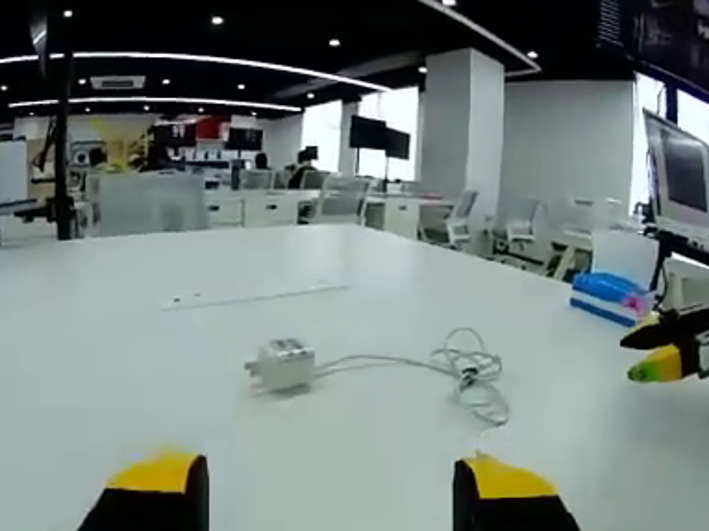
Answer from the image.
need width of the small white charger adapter about 0.056 metres
